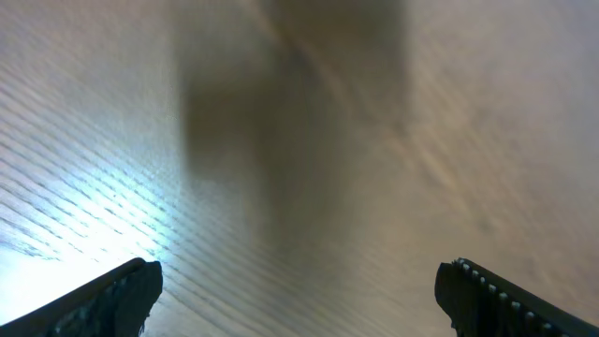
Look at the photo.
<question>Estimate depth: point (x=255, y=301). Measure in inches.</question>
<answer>8.6 inches</answer>
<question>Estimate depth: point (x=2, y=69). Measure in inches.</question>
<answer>6.2 inches</answer>
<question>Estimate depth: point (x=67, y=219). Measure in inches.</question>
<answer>6.9 inches</answer>
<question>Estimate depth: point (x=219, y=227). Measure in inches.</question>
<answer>8.0 inches</answer>
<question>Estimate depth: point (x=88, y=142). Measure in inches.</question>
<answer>6.8 inches</answer>
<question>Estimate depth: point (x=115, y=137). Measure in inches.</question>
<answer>6.9 inches</answer>
